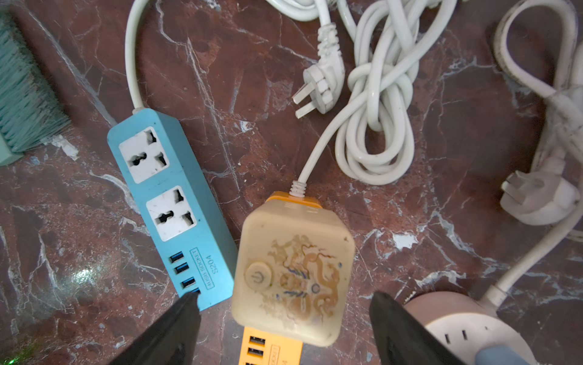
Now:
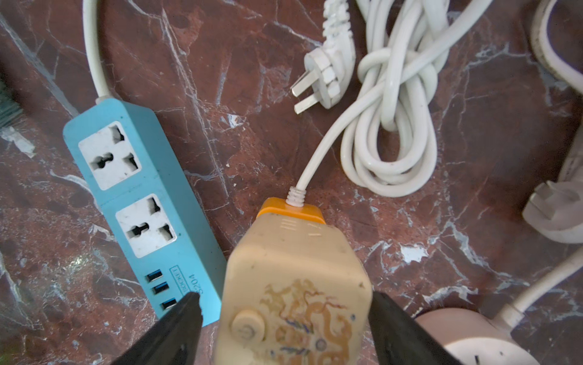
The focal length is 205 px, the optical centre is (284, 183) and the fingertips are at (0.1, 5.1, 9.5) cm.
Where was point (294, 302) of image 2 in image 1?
[294, 254]
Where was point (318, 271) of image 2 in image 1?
[313, 229]
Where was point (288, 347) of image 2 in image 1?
[290, 291]
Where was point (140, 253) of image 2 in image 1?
[165, 237]
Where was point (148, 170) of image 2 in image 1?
[175, 166]
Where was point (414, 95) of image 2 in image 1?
[393, 100]
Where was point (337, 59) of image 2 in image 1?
[329, 73]
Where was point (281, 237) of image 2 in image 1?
[285, 209]
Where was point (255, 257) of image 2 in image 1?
[264, 219]
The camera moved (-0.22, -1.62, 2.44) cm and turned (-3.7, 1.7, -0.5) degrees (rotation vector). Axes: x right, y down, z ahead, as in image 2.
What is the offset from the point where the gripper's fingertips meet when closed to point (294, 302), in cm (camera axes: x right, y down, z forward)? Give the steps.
In image 1: (294, 254)
Lens distortion: small
Without the rotation = (294, 254) rotated by (3.7, -1.7, 0.5) degrees = (287, 239)
Shift in y = 239 - 302 = -63 px
Pixels from centre = 239 - 183 = 56 px
Depth = (focal length · move down - pixels from centre · move ahead) / shift = (205 · (-1.62) - 56 · 2.44) / (-63) = (-332.1 - 136.64) / (-63) = -468.74 / (-63) = 7.4 cm
Right of the camera ≈ 0.4 cm
Down from the camera ≈ 4.0 cm
Offset = (right, down, depth) - fingertips = (0.4, 4.0, 7.4) - (0.1, 5.1, 9.5) = (0.3, -1.1, -2.1) cm
If I closed now, would that point be between the fingertips? no
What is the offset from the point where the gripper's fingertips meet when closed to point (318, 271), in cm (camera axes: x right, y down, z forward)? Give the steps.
In image 1: (313, 229)
Lens distortion: small
Without the rotation = (313, 229) rotated by (3.7, -1.7, 0.5) degrees = (306, 215)
Shift in y = 215 - 271 = -56 px
Pixels from centre = 215 - 183 = 32 px
Depth = (focal length · move down - pixels from centre · move ahead) / shift = (205 · (-1.62) - 32 · 2.44) / (-56) = (-332.1 - 78.08) / (-56) = -410.18 / (-56) = 7.3 cm
Right of the camera ≈ 1.2 cm
Down from the camera ≈ 2.9 cm
Offset = (right, down, depth) - fingertips = (1.2, 2.9, 7.3) - (0.1, 5.1, 9.5) = (1.1, -2.2, -2.2) cm
If I closed now, would that point be between the fingertips? no
